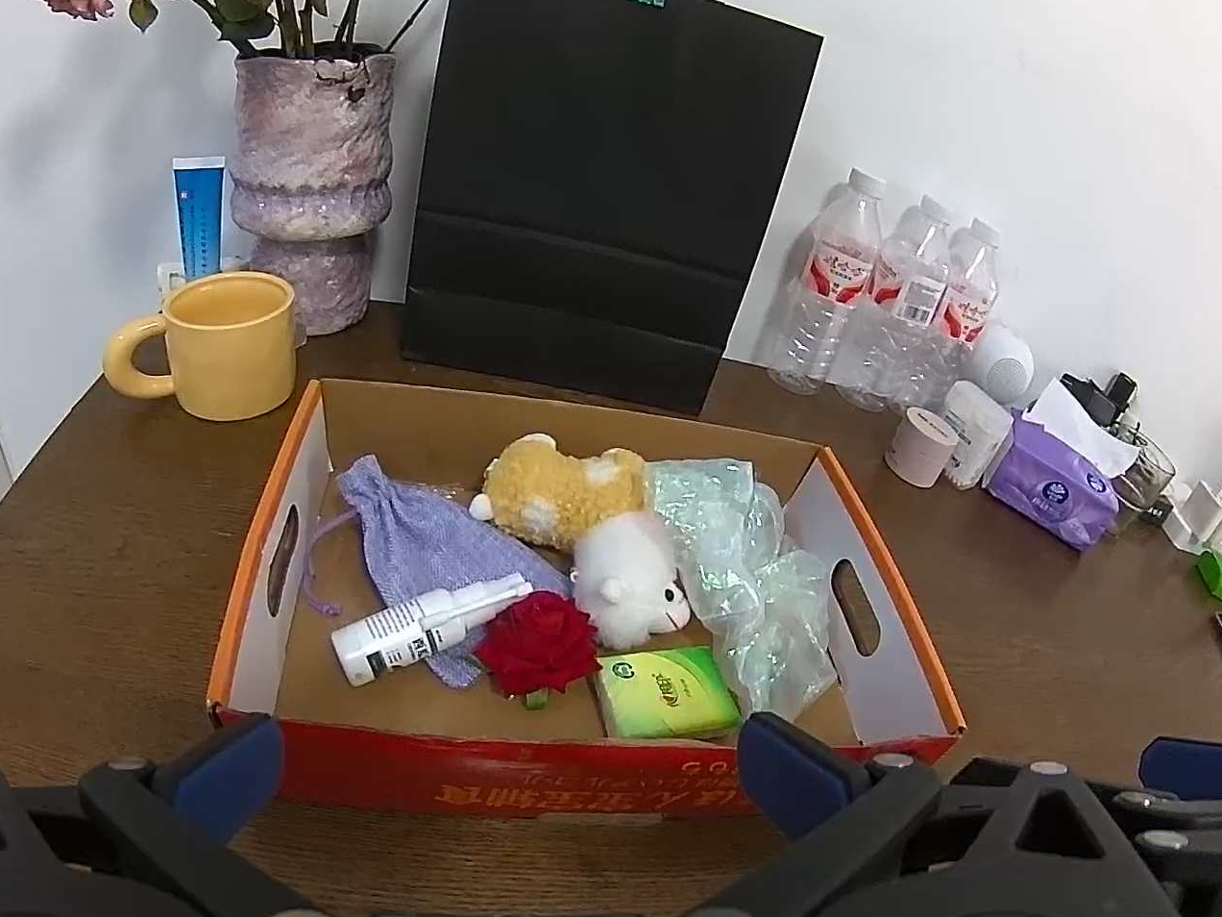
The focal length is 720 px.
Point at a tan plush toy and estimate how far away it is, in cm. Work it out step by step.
Pixel: (542, 493)
Endpoints: (485, 479), (641, 509)
Apparent size = √((641 - 485)² + (509 - 479)²) = 159 px
Actual size ≈ 8.8 cm
Distance = focal length × actual size / apparent size = 720 × 8.8 / 159 = 39.8 cm
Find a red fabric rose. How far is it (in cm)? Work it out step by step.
Pixel: (536, 645)
Endpoints: (493, 676), (587, 618)
Apparent size = √((587 - 493)² + (676 - 618)²) = 110 px
Actual size ≈ 5.4 cm
Distance = focal length × actual size / apparent size = 720 × 5.4 / 110 = 35.3 cm
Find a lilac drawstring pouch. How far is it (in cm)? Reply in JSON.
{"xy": [424, 541], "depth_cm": 39.3}
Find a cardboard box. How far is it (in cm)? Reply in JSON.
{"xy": [403, 740], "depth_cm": 24.9}
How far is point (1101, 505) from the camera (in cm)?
50.9
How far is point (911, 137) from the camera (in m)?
0.504
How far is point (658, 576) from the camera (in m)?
0.369
